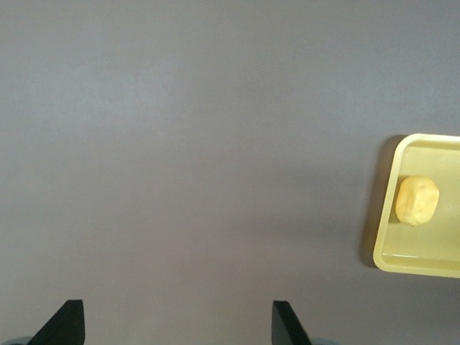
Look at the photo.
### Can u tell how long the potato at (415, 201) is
Around 8.9 cm.

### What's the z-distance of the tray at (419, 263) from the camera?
Around 61.1 cm.

